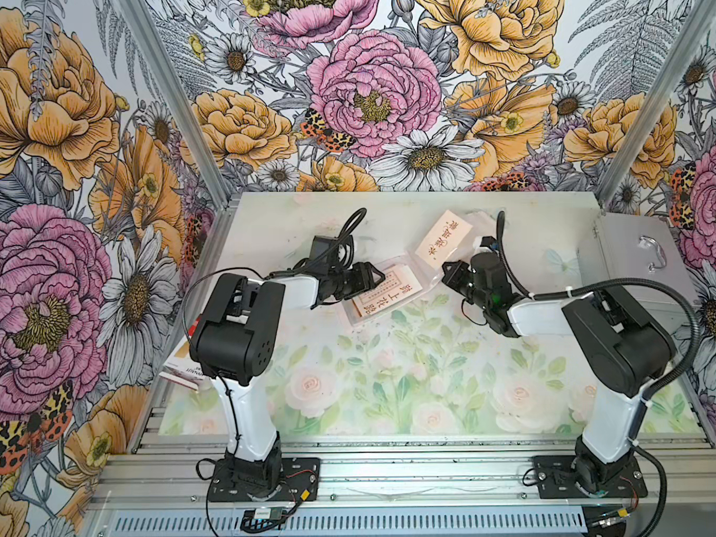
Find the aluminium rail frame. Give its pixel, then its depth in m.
(473, 481), 0.767 m
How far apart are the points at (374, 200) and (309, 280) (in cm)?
55.8
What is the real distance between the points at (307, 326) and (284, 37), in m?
0.67
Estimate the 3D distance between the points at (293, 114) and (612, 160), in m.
0.93
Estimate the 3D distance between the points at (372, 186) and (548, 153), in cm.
53.5
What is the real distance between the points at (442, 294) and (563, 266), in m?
0.34
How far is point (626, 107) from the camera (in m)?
1.05
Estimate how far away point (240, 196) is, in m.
1.25
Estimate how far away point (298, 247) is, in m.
1.11
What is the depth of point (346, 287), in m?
0.89
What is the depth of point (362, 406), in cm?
84.4
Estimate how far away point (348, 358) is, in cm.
91.2
